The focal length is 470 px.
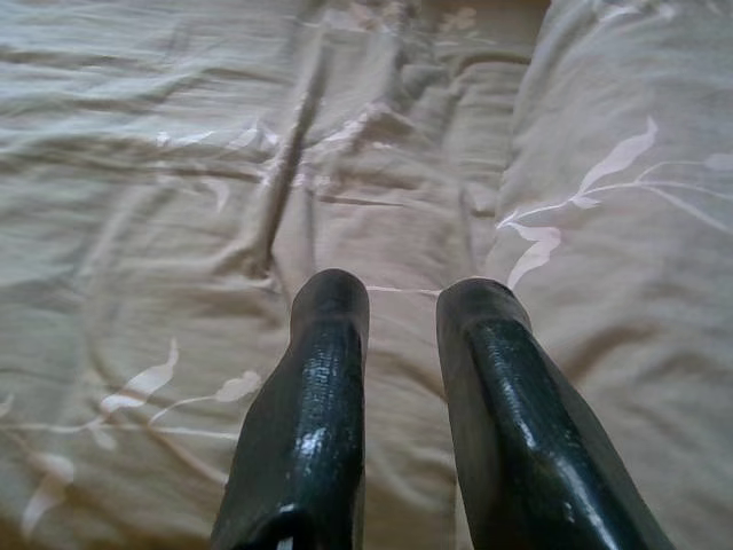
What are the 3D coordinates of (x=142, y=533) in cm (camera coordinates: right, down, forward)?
(-14.0, 15.9, 28.1)

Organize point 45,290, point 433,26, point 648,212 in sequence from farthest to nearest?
point 433,26 → point 45,290 → point 648,212

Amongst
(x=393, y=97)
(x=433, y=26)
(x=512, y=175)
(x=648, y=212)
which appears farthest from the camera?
(x=433, y=26)

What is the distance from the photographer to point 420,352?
0.33m

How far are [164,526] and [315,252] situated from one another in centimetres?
20.8

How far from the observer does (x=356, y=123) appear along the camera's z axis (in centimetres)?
42.4

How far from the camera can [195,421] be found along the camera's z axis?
0.973ft

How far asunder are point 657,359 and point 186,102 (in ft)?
1.38

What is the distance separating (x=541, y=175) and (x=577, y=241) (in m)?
0.08

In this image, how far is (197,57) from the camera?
17.78 inches

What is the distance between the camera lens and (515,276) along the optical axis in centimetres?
31.1

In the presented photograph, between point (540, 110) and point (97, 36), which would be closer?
point (540, 110)

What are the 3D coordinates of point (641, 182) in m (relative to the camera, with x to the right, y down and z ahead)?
(0.165, -0.056, 0.278)

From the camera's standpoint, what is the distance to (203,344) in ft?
1.05

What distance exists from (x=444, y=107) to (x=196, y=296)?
11.82 inches

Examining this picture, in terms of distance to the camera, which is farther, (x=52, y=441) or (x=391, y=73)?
(x=391, y=73)

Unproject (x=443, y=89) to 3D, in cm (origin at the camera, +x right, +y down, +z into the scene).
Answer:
(7.6, -19.1, 47.1)

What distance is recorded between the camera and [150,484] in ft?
0.93

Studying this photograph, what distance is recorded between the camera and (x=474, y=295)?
0.286ft

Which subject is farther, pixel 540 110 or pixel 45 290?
pixel 540 110

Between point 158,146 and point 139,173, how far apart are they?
32 millimetres

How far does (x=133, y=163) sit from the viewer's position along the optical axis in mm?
383

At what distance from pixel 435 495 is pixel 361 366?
0.26m
